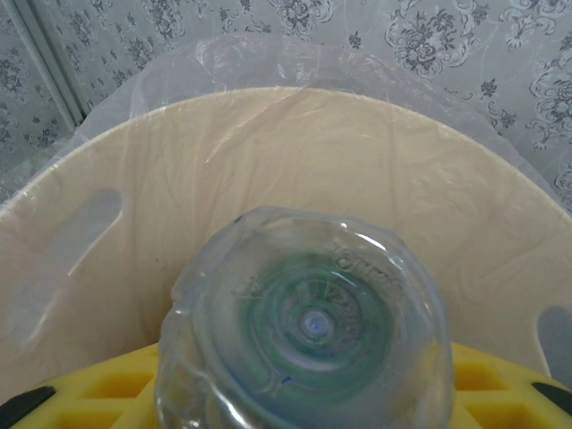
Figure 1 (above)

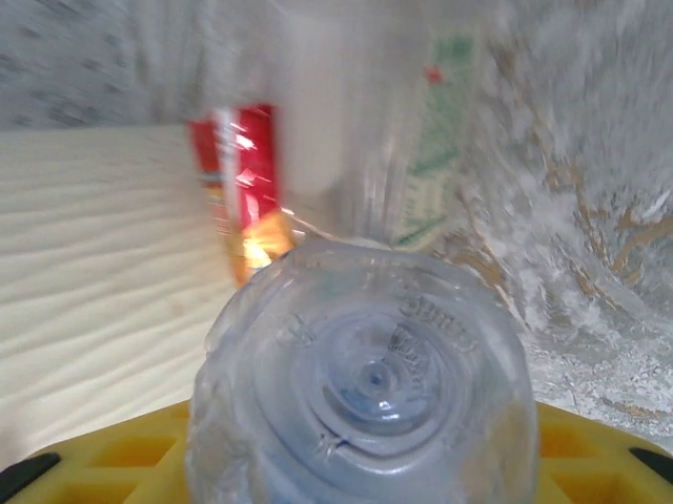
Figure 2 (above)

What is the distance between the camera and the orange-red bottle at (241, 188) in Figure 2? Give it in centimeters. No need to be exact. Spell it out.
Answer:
nineteen centimetres
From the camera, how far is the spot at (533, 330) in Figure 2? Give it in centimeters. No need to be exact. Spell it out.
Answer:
seventeen centimetres
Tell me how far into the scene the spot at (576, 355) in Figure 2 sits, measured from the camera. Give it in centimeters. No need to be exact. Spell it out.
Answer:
sixteen centimetres
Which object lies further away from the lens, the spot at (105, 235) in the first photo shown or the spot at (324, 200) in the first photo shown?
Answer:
the spot at (324, 200) in the first photo shown
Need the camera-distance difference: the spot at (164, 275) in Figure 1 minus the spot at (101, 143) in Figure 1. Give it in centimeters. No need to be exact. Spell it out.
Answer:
ten centimetres
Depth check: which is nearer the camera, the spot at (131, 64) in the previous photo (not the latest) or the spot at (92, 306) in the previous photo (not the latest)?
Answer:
the spot at (92, 306) in the previous photo (not the latest)
